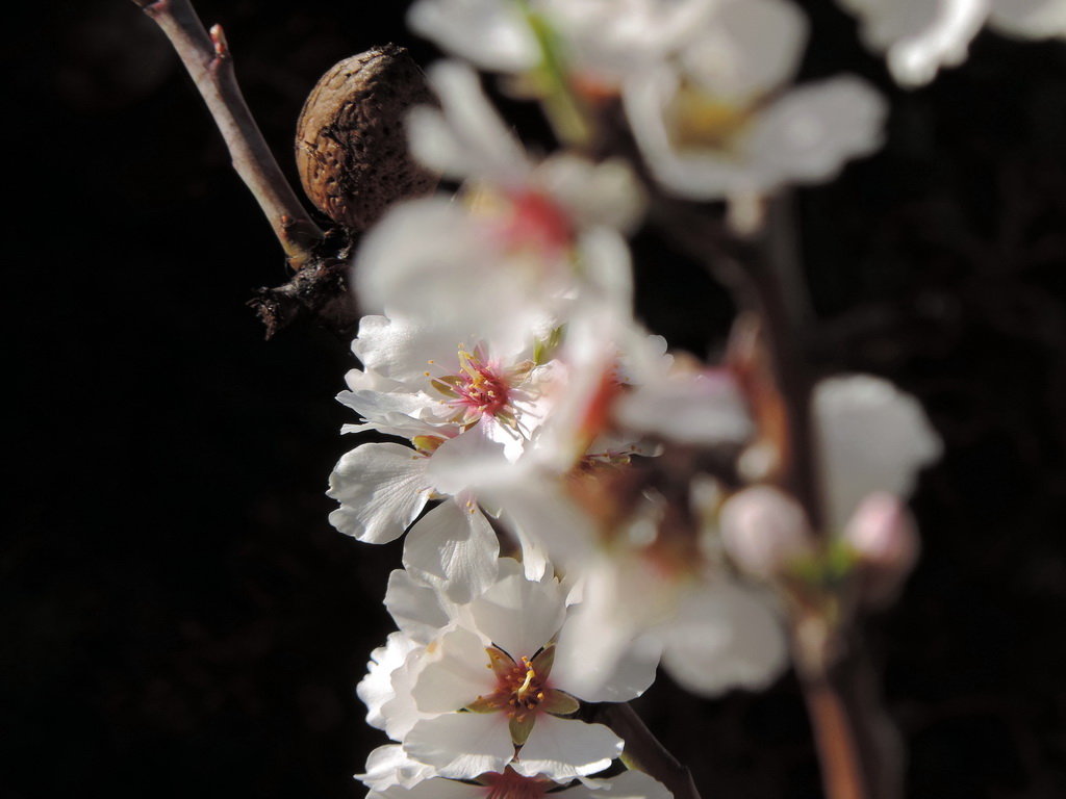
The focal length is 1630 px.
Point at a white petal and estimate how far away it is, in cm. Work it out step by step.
Position in the image: (869, 441)
Endpoints: (841, 529), (872, 376)
Span in pixels = √((872 - 841)² + (529 - 376)²) = 156 px
True span ≈ 1.8 cm
Depth = focal length · true span / span in pixels = 1630 · 1.8 / 156 = 18.8 cm
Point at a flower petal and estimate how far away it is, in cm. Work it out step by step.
Position in the image: (566, 749)
Endpoints: (518, 753), (622, 744)
Span in pixels = √((622 - 518)² + (753 - 744)²) = 104 px
True span ≈ 1.8 cm
Depth = focal length · true span / span in pixels = 1630 · 1.8 / 104 = 28.2 cm
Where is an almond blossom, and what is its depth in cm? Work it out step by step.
Position in the image: (497, 227)
Endpoints: (382, 221), (629, 227)
Span in pixels = √((629 - 382)² + (227 - 221)²) = 247 px
True span ≈ 2.8 cm
Depth = focal length · true span / span in pixels = 1630 · 2.8 / 247 = 18.5 cm
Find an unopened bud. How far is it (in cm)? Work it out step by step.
Position in the image: (882, 546)
Endpoints: (881, 607), (883, 493)
Span in pixels = √((883 - 881)² + (607 - 493)²) = 114 px
True span ≈ 1.3 cm
Depth = focal length · true span / span in pixels = 1630 · 1.3 / 114 = 18.6 cm
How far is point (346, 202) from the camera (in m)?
0.34
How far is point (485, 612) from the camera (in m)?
0.30
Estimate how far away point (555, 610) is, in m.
0.30
